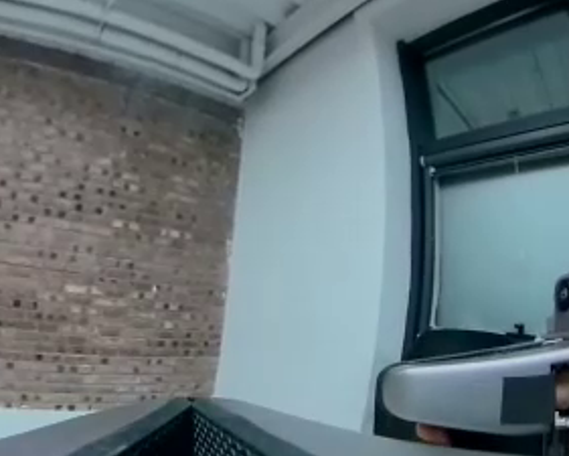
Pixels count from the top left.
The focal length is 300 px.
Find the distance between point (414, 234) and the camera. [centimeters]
About 139.4 cm.
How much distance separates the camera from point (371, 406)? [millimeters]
About 1144 mm.
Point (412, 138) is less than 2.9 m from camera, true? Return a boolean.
True
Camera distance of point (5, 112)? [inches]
About 44.2 in.
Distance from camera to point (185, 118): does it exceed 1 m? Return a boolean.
True
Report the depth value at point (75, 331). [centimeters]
About 130.1 cm.
